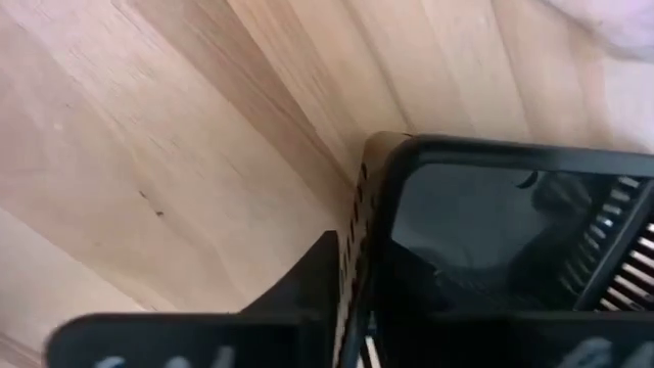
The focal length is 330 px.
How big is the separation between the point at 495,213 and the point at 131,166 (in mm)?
139

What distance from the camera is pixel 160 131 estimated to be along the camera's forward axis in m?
0.10

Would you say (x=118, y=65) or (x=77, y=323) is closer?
(x=77, y=323)

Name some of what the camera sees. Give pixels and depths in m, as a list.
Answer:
- small black basket (491,219): 0.139 m

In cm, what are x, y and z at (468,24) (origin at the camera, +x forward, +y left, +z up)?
(10.8, -4.7, 5.3)

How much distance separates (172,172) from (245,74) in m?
0.04

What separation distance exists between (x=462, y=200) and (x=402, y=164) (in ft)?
0.22

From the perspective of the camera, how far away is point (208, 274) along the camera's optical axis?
129 mm

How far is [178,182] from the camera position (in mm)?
112

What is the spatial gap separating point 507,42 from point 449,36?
2.3 centimetres

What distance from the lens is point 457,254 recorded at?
0.470 ft

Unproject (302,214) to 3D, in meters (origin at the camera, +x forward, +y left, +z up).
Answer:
(0.125, 0.008, -0.011)

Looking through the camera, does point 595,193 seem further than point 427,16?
Yes

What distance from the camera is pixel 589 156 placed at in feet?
0.30

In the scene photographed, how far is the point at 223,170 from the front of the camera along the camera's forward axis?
11.3 cm

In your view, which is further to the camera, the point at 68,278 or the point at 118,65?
the point at 68,278

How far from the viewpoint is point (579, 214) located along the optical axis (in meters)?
0.14

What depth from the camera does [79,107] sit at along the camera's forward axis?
9.7cm
